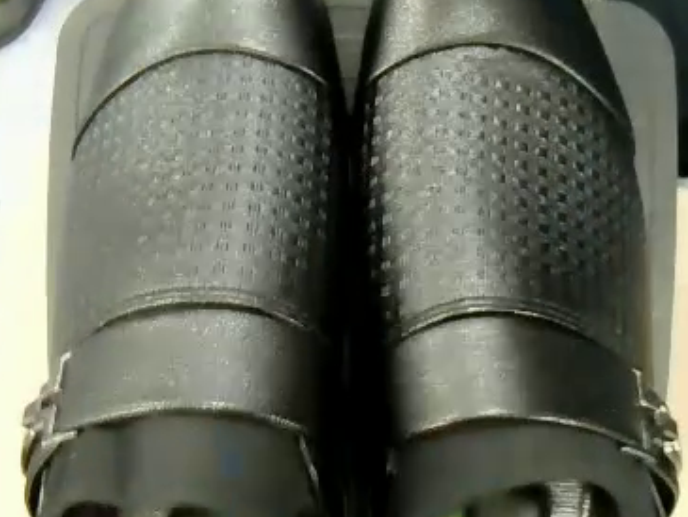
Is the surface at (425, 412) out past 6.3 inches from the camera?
no
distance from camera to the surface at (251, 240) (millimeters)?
143
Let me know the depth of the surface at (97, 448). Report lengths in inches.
5
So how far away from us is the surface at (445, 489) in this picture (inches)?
4
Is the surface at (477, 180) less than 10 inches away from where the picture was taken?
yes
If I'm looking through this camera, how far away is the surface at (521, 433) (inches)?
5
